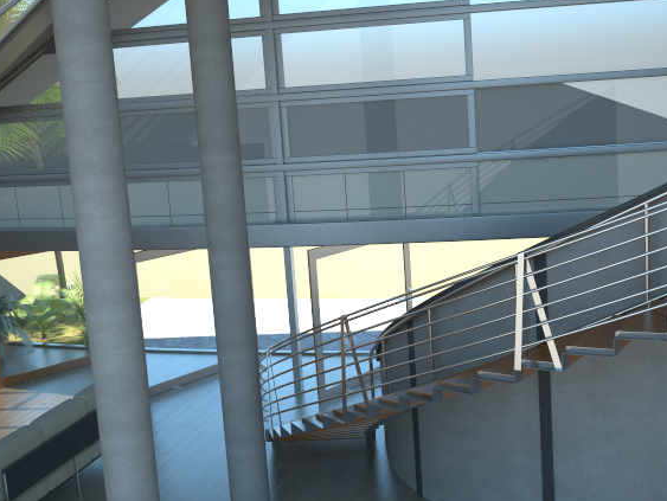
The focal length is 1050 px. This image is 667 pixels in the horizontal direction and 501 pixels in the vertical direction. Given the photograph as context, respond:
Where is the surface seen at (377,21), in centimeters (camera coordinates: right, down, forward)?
(54, -279, 1287)

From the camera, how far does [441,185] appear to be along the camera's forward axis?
13.1 metres

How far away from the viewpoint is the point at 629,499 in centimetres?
816

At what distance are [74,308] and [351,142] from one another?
543cm

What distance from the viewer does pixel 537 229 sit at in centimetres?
1266

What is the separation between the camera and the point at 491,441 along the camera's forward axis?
899 centimetres

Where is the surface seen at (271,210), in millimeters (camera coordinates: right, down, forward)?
(-796, -520, 13631)

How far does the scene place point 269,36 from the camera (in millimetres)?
13191

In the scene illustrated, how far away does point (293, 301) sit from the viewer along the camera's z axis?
45.0 ft

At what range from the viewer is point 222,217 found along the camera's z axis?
374 inches

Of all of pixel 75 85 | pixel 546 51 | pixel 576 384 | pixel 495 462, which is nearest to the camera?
pixel 75 85

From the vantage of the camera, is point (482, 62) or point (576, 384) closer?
point (576, 384)

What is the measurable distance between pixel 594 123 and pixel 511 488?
542 centimetres

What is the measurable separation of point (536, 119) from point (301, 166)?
117 inches

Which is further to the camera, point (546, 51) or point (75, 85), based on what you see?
point (546, 51)

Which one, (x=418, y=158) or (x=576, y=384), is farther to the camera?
(x=418, y=158)

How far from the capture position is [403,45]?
42.2 ft

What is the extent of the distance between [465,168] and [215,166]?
4.44 m

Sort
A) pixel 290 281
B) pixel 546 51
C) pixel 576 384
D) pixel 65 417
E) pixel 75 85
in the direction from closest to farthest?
pixel 75 85, pixel 576 384, pixel 65 417, pixel 546 51, pixel 290 281

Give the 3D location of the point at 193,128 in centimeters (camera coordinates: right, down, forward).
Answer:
(-182, -159, 1376)

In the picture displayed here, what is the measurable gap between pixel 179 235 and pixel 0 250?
2901mm

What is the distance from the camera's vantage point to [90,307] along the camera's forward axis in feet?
24.2

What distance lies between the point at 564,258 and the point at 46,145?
8.76m
